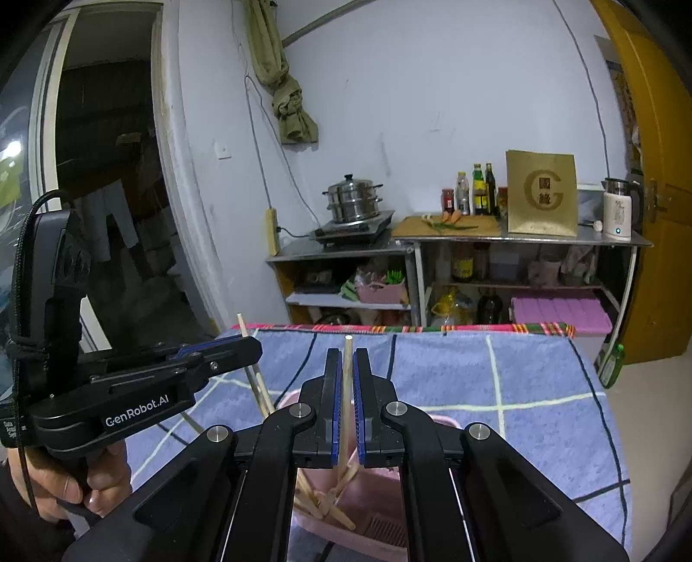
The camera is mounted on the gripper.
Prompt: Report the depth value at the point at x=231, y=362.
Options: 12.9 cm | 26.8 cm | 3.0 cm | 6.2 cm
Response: 12.9 cm

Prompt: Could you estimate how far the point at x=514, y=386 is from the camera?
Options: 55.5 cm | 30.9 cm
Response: 30.9 cm

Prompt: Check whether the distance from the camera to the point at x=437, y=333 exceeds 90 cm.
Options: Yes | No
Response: No

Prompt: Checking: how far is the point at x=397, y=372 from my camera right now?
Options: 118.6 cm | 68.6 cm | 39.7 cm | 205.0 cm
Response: 39.7 cm

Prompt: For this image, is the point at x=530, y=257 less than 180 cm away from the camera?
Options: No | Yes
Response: Yes

